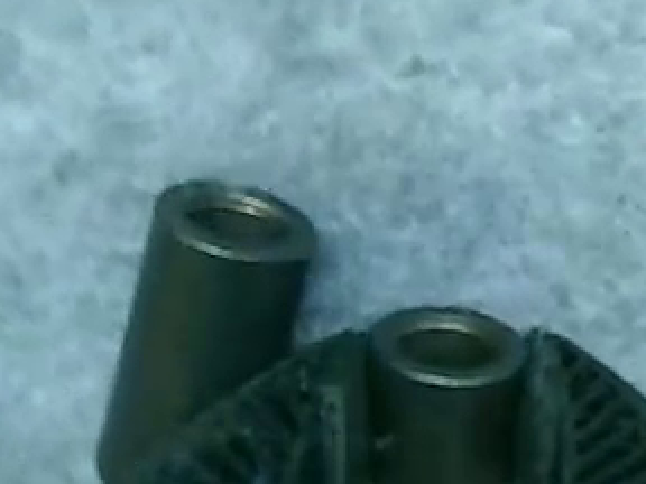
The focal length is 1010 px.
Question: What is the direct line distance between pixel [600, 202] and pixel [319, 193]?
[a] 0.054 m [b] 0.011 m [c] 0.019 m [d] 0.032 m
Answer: [d] 0.032 m

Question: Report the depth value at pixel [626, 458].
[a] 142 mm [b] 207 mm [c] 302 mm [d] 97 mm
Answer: [d] 97 mm

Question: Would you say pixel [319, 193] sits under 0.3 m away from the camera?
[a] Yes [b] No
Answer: [a] Yes

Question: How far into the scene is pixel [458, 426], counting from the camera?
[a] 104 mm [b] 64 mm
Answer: [a] 104 mm

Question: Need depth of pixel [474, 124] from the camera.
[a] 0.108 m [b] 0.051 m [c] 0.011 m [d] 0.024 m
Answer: [a] 0.108 m

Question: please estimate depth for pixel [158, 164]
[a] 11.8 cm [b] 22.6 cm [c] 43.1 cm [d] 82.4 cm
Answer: [a] 11.8 cm

